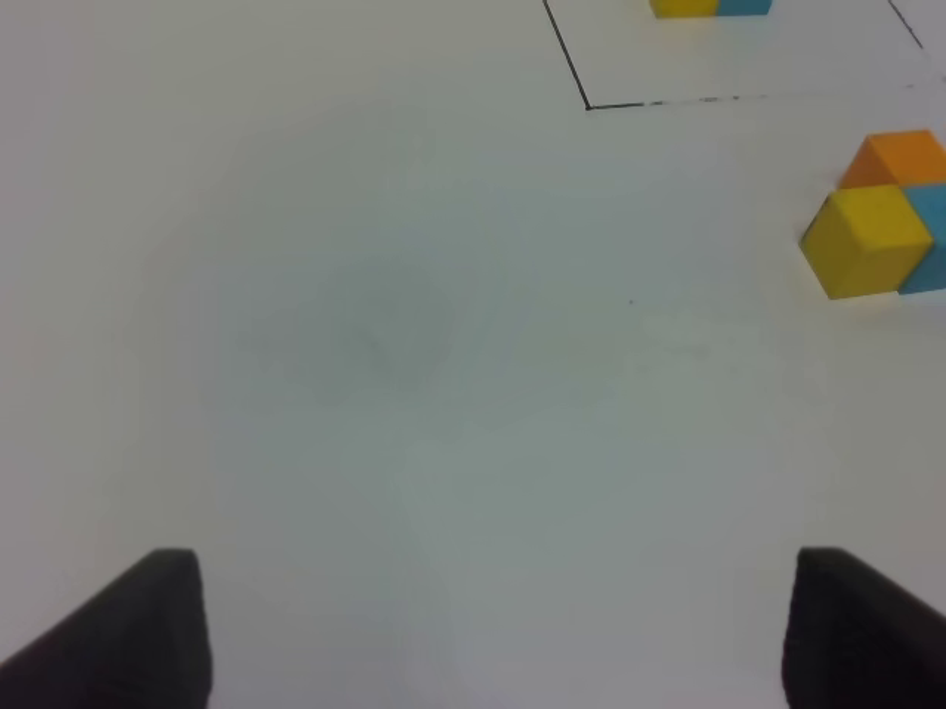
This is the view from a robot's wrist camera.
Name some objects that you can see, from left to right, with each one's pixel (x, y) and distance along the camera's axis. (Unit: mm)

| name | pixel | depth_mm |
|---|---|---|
| yellow cube | [862, 241] | 436 |
| orange cube | [902, 158] | 455 |

